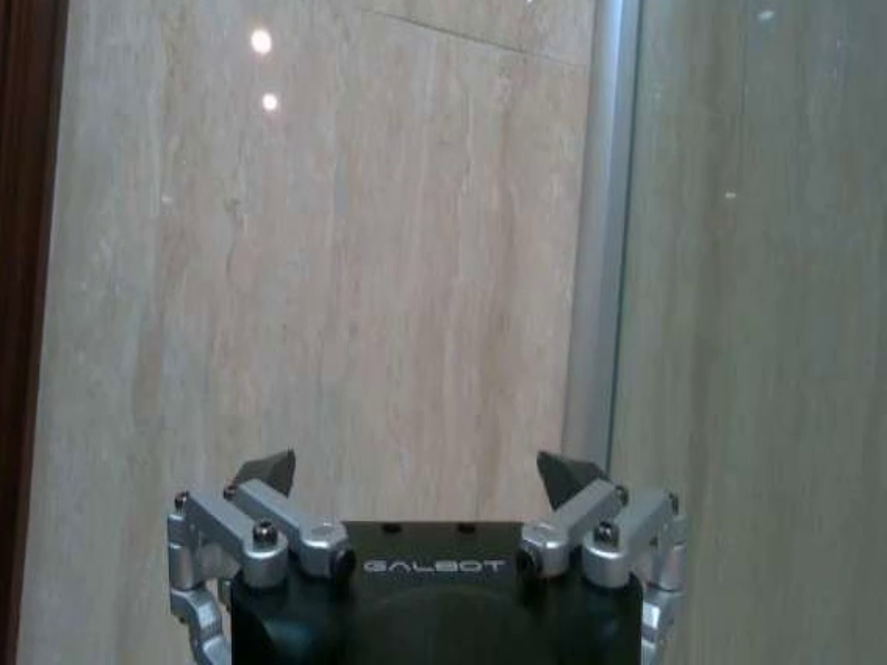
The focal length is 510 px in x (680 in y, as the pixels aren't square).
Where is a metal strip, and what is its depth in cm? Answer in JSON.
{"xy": [607, 163], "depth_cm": 51.2}
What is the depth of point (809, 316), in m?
0.582
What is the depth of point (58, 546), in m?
0.439
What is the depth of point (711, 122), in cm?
53.9
